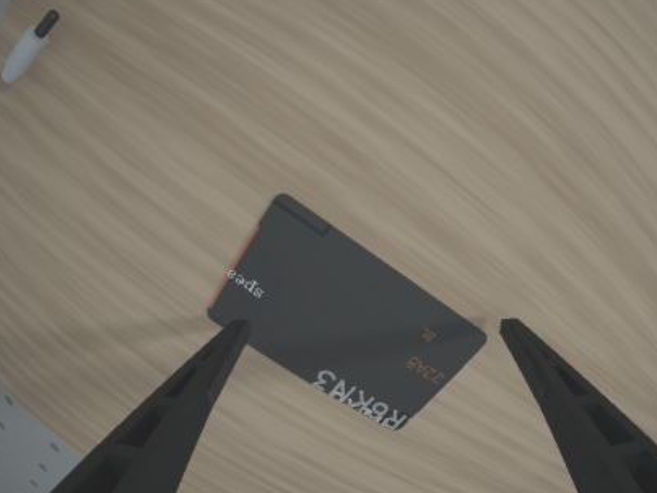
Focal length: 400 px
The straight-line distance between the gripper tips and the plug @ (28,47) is 16 centimetres.
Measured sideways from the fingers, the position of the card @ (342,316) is 1 centimetre left.
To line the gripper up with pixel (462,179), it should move 3 centimetres right and 5 centimetres up.
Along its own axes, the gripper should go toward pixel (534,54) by 5 centimetres right and 9 centimetres up.
